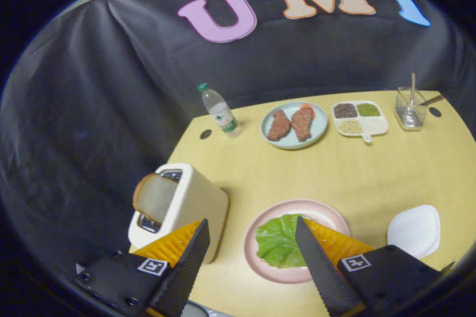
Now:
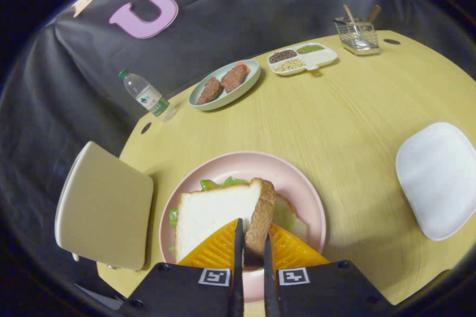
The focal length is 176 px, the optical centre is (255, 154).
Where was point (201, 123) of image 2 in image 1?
[270, 157]
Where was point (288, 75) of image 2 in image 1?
[347, 136]
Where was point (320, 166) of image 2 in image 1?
[351, 217]
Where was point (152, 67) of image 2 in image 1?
[219, 74]
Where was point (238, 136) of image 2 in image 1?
[304, 181]
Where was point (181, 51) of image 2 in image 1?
[252, 68]
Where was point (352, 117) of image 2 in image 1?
[379, 190]
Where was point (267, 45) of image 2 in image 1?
[329, 82]
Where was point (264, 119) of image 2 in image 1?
[324, 173]
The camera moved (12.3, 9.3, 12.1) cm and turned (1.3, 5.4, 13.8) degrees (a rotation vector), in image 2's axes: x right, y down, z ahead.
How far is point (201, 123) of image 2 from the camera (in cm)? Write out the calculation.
Same point in image 1: (270, 157)
Lens distortion: too large to triangulate
Estimated depth ≈ 37.1 cm
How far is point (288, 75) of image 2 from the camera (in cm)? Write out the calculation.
Same point in image 1: (347, 136)
Lens distortion: too large to triangulate
Estimated depth ≈ 35.1 cm
